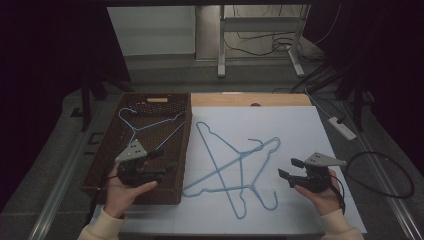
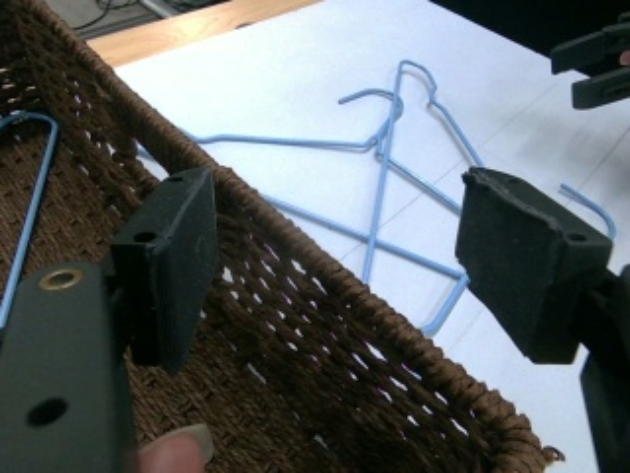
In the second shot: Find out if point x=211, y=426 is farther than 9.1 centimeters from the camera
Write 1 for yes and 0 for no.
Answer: 1
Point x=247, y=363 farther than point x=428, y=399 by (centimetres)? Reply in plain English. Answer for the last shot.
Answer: With point x=428, y=399 set to zero depth, point x=247, y=363 sits at 10.0 centimeters.
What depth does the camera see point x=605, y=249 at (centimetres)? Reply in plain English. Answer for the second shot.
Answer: From where the picture was taken, point x=605, y=249 is about 7.7 centimeters away.
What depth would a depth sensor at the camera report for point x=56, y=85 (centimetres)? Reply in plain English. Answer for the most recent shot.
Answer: Seen from the camera, point x=56, y=85 lies at a depth of 27.7 centimeters.
